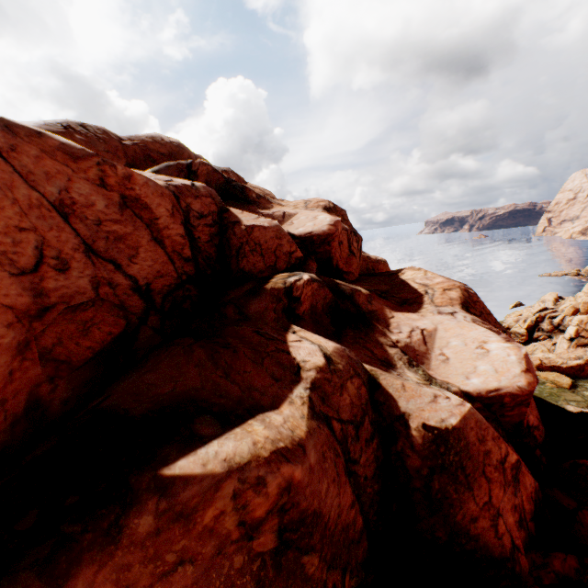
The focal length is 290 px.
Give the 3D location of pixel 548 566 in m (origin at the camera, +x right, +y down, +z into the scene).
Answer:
(9.93, 10.65, 11.49)

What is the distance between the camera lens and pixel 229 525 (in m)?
6.36

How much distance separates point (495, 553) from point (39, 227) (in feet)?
69.3

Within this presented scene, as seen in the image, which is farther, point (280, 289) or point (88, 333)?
point (280, 289)

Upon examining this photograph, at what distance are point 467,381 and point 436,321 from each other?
4894 millimetres

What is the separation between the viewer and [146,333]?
48.3 feet

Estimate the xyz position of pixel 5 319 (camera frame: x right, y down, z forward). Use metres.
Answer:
(-8.91, 0.78, 9.06)

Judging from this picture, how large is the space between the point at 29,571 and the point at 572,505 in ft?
71.6

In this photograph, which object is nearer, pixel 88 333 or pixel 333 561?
pixel 333 561

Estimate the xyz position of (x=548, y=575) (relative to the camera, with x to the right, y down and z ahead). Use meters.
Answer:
(9.71, 10.76, 11.23)

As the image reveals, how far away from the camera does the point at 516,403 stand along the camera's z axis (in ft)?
48.1

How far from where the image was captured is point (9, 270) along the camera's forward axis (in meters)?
9.84

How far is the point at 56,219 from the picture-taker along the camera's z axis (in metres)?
12.0

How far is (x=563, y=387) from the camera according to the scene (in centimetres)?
3020

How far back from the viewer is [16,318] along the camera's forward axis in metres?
9.46

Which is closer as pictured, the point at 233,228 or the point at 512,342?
the point at 512,342

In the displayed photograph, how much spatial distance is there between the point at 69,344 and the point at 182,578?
8733 millimetres

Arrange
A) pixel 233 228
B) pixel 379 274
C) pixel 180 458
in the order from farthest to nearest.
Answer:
1. pixel 379 274
2. pixel 233 228
3. pixel 180 458

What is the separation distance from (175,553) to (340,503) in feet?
17.5

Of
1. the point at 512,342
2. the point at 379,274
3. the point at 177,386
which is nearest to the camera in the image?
the point at 177,386

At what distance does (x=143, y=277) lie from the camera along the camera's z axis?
15.5 metres

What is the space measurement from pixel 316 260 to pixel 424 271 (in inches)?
388

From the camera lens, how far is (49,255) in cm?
1130
